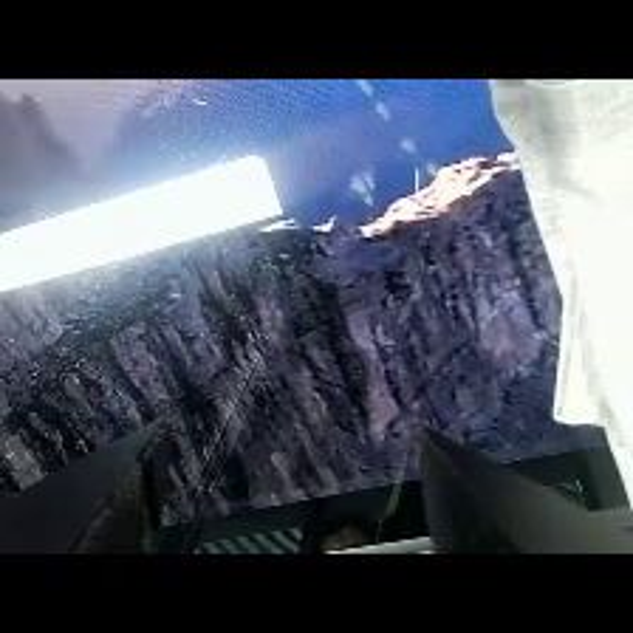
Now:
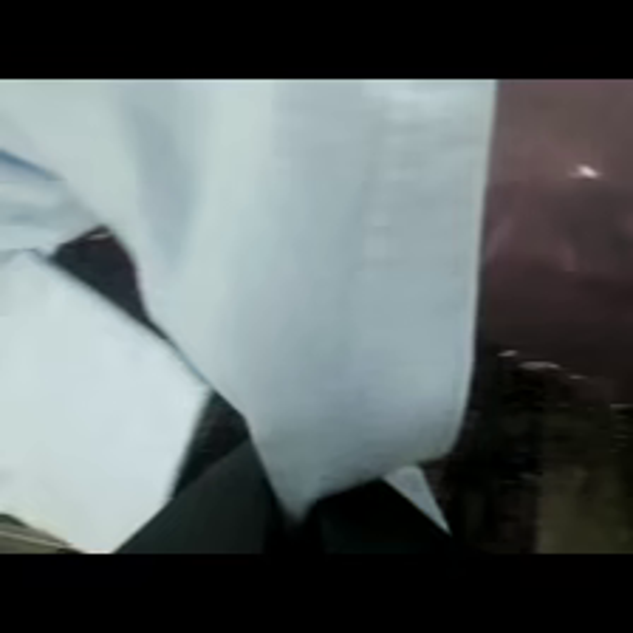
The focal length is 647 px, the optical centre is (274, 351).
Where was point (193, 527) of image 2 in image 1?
on the gripper
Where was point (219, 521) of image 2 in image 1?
on the gripper
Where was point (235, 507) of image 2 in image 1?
on the gripper
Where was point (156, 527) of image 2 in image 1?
on the gripper
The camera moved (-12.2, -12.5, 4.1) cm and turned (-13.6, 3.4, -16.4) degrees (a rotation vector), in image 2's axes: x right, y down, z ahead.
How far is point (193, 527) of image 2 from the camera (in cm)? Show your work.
Same point in image 1: it moves with the camera, so can't triangulate
Depth ≈ 10.4 cm
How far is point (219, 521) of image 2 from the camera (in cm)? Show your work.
Same point in image 1: it moves with the camera, so can't triangulate
Depth ≈ 10.7 cm
